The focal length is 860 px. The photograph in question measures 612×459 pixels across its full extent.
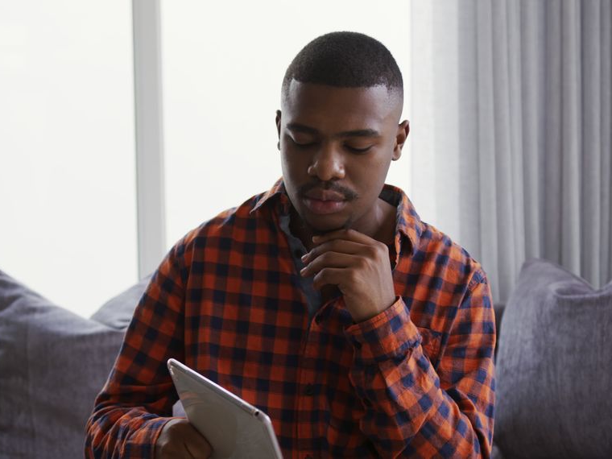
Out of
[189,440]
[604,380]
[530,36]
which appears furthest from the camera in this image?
[530,36]

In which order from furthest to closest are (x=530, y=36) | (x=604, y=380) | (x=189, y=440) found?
(x=530, y=36), (x=604, y=380), (x=189, y=440)

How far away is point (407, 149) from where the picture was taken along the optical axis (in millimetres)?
2633

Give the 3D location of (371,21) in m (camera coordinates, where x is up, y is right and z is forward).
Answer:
(0.63, 0.20, 2.58)

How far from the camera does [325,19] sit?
8.44 feet

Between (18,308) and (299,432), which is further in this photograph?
(18,308)

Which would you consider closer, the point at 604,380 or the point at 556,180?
the point at 604,380

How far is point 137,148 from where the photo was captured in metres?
2.55

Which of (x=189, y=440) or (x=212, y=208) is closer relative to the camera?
(x=189, y=440)

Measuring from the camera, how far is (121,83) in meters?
2.56

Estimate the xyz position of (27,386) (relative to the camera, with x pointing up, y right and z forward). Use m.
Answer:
(-0.35, -0.62, 1.91)

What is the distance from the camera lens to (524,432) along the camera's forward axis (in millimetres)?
1970

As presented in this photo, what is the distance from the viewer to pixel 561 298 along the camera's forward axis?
2.04 metres

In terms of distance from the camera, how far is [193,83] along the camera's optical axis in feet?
8.45

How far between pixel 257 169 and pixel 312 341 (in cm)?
150

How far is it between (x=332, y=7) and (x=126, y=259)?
989 millimetres

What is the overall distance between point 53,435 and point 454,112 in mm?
1384

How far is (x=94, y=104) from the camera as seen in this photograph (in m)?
2.54

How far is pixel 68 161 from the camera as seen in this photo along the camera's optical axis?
2.54 m

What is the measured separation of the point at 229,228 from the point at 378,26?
4.84 feet

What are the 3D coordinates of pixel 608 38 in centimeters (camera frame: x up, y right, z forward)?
(56, 88, 249)

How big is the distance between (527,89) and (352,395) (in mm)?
1571

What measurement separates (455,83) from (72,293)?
130 cm
